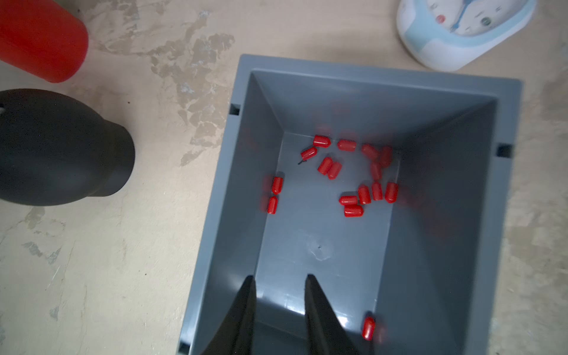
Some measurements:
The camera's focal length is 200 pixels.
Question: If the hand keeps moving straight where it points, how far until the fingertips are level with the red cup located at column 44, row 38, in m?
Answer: roughly 0.252 metres

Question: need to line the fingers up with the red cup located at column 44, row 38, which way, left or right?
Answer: left

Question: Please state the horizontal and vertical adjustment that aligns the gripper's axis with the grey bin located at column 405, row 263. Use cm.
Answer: right: 10.2 centimetres; down: 4.6 centimetres

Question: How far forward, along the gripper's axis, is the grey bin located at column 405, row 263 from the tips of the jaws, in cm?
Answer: roughly 5.5 centimetres

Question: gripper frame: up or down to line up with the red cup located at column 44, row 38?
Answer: up

